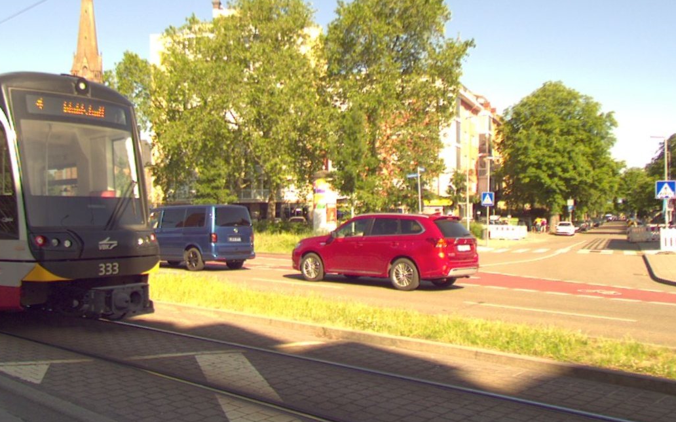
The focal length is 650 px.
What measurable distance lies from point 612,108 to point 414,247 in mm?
71398

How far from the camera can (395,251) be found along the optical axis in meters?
14.5

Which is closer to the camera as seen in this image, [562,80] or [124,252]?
[124,252]

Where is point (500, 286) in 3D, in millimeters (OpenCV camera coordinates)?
(3547, 1633, 15046)

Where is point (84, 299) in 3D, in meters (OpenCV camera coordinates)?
(-3.35, 1.14, 8.32)

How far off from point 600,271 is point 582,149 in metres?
56.7

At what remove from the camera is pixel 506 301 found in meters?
12.1

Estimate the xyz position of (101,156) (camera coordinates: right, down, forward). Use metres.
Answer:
(-3.76, -0.84, 10.02)

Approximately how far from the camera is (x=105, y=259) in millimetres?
7558

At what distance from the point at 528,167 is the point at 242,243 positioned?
5865 cm

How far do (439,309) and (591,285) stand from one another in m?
6.52

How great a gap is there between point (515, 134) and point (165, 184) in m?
69.6

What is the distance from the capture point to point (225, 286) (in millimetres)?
10758

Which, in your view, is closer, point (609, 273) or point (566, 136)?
point (609, 273)

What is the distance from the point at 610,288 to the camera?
15.2m

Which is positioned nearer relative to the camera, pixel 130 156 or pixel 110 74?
pixel 110 74

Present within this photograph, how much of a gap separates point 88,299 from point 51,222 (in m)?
1.44

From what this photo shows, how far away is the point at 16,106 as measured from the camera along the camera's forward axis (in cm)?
741

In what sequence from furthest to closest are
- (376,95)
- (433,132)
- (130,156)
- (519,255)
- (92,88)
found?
(433,132), (376,95), (519,255), (130,156), (92,88)

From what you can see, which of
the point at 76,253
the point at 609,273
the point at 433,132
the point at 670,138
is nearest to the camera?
the point at 76,253

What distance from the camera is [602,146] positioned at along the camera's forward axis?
250ft

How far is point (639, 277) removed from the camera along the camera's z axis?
62.1 feet

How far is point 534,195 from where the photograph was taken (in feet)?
256
